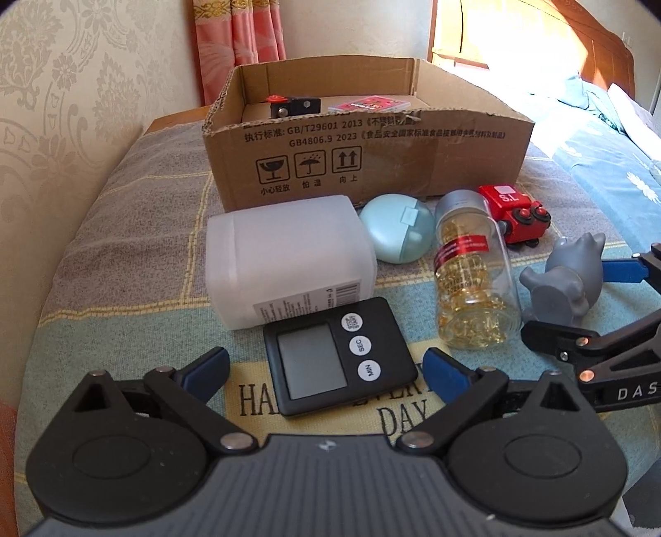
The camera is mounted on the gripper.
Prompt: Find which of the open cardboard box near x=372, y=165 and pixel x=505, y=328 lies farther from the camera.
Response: the open cardboard box near x=372, y=165

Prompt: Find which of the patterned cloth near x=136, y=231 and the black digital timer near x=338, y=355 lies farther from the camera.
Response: the patterned cloth

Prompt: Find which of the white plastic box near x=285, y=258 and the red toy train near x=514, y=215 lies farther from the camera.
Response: the red toy train

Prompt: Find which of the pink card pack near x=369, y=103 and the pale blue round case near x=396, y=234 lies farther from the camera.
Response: the pink card pack

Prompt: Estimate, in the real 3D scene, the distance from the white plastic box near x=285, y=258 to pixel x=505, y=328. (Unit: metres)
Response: 0.117 metres

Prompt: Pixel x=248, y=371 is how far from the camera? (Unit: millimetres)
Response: 151 millimetres

